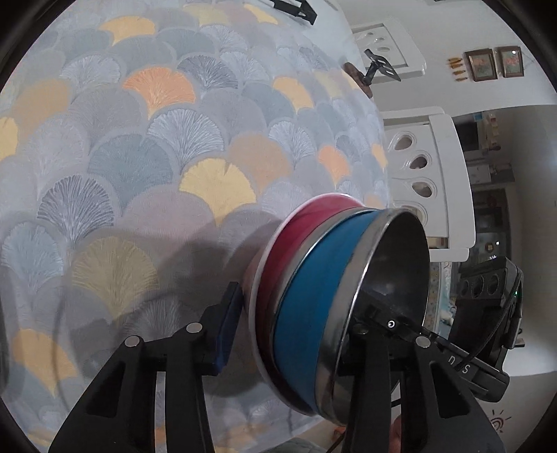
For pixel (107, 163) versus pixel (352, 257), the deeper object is pixel (107, 163).
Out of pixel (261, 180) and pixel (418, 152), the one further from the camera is pixel (418, 152).
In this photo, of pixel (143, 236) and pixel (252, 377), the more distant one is pixel (252, 377).
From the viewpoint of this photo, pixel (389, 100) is 457 millimetres away.
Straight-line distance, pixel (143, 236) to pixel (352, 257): 113 millimetres.
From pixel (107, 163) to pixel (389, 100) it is 645 millimetres.
